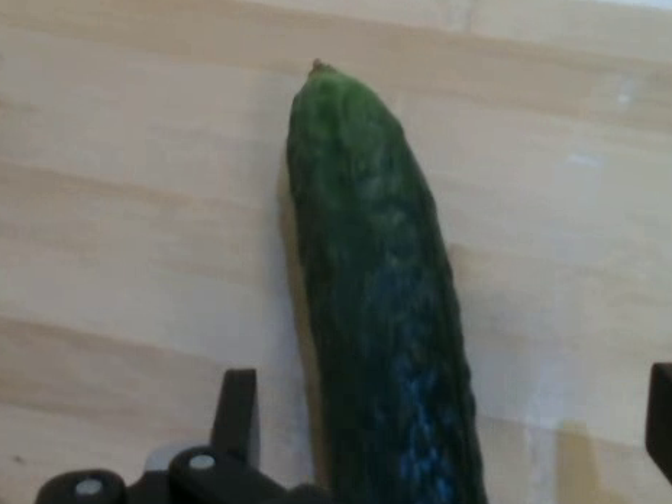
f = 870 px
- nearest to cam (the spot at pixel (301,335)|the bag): Not in view
- long dark green cucumber pixel: (380,316)
